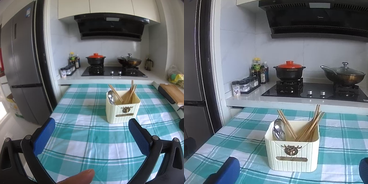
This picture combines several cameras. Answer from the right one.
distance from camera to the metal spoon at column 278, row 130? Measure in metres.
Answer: Its depth is about 0.501 metres.
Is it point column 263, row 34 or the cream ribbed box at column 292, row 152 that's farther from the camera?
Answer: I think point column 263, row 34.
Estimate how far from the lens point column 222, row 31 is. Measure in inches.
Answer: About 36.5 inches from the camera.
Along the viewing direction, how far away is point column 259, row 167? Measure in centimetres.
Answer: I'd estimate 45.0 centimetres.
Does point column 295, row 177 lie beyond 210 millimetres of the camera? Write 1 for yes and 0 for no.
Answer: 1
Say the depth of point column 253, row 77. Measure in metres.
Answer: Roughly 1.239 metres from the viewpoint.
